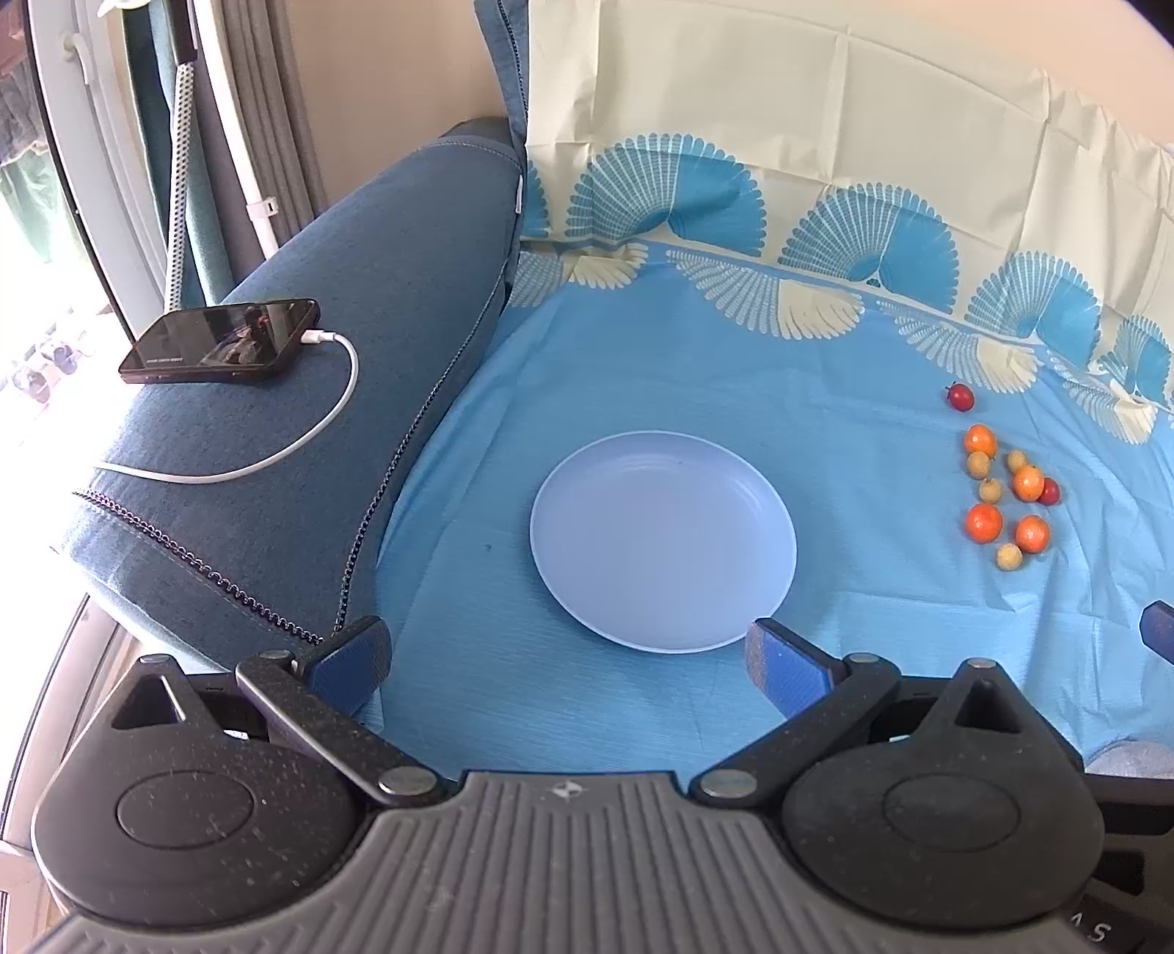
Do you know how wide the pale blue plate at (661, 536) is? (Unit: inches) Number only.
7.8
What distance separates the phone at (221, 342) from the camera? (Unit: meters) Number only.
0.301
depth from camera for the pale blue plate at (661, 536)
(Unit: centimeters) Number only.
40.7
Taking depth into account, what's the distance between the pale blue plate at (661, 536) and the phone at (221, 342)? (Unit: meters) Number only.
0.347
